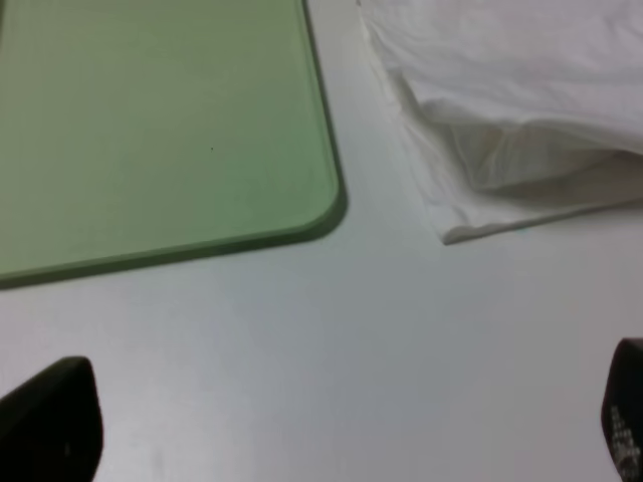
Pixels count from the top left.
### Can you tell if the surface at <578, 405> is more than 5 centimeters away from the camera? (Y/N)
Y

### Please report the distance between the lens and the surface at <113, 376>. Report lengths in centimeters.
36.2 centimeters

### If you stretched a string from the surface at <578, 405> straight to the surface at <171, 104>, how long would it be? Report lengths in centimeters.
41.6 centimeters

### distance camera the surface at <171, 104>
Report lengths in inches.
18.3 inches

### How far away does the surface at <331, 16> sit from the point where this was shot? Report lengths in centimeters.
50.6 centimeters

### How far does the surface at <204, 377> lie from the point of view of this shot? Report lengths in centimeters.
36.3 centimeters

